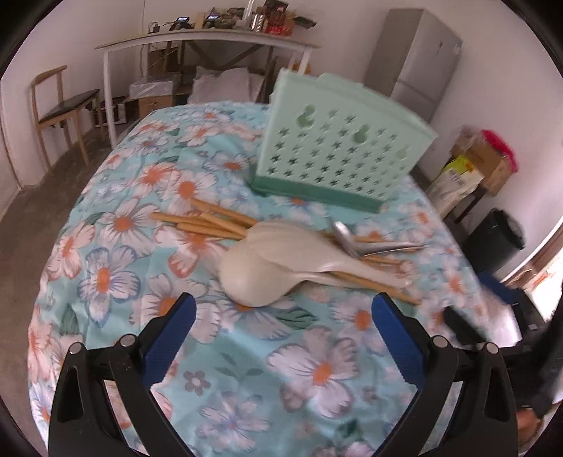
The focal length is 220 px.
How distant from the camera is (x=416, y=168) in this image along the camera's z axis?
174.2cm

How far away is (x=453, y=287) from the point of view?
213mm

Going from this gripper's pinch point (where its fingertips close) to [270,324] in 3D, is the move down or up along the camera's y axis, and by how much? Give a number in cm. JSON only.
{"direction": "down", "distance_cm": 2.7}

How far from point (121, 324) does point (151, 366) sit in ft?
0.284

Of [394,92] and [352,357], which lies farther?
[394,92]

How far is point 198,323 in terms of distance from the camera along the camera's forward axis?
0.132m

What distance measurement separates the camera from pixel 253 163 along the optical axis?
10.13 inches

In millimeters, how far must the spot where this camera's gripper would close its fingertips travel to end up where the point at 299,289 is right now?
42

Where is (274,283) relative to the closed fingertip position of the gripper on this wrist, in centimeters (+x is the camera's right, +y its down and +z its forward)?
(-0.5, -0.2, 2.0)

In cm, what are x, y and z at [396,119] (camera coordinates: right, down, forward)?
(10.8, -11.0, 16.1)

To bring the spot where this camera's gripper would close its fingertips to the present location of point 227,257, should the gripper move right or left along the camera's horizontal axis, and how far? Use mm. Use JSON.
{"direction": "left", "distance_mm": 41}

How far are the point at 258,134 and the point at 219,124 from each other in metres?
0.063

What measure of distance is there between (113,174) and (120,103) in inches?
62.36

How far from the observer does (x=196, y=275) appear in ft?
0.501

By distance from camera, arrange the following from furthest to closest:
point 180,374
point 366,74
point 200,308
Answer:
point 366,74
point 200,308
point 180,374

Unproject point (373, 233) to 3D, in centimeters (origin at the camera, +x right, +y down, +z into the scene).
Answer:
(10.9, -0.4, 24.0)

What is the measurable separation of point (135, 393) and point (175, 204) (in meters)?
0.170

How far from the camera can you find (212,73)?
109.6cm

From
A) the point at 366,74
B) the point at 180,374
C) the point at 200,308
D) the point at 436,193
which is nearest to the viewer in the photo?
the point at 180,374

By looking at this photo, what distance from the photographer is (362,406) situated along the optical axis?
0.115 meters

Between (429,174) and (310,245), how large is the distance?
2.175 meters

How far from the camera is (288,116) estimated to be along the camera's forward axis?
166mm

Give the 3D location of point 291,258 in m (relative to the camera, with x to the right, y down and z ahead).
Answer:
(0.007, 0.016, 0.156)

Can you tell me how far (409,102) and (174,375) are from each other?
2.175m

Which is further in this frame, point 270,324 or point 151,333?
point 270,324

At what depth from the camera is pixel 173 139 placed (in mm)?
252
